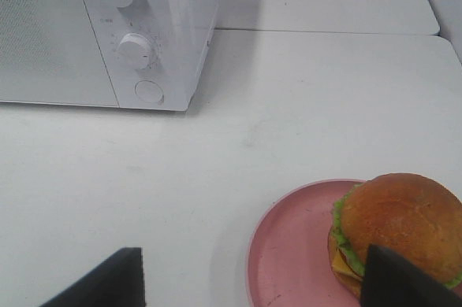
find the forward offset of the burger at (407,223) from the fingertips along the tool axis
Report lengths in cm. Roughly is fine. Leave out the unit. 16
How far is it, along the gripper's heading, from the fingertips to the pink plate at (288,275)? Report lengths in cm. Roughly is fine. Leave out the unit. 22
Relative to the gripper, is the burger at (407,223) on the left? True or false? False
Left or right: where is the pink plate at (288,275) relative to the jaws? right
